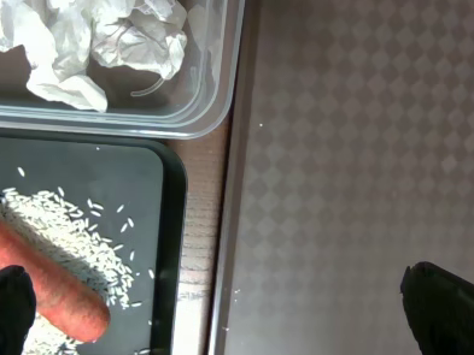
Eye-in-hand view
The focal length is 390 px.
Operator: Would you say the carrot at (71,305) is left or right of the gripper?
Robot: Left
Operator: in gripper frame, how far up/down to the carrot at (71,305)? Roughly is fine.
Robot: Down 11 cm
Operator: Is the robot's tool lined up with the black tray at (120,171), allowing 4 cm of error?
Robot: No
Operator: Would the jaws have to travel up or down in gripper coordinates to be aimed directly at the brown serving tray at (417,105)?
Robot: Down
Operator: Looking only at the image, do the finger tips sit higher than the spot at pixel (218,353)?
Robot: Yes
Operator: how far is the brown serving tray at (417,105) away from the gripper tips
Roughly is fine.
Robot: About 25 cm
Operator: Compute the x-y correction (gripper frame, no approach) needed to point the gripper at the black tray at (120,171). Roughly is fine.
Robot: Left 6 cm / down 5 cm
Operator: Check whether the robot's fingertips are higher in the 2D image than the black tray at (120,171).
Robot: No
